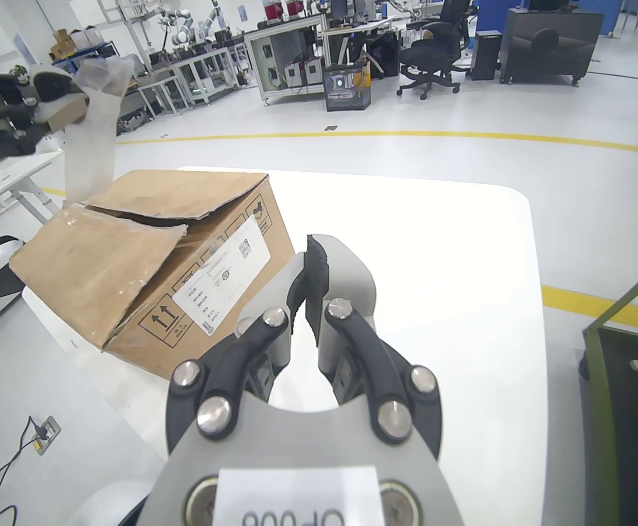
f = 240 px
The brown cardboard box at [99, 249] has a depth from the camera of 0.243 m.
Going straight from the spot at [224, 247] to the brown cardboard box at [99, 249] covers 0.127 m.
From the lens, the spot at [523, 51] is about 2.119 m away.
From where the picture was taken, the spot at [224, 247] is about 0.262 m away.
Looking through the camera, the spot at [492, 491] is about 0.182 m away.
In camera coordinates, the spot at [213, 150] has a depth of 2.570 m.
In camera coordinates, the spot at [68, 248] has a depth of 0.264 m.
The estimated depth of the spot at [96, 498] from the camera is 0.461 m.
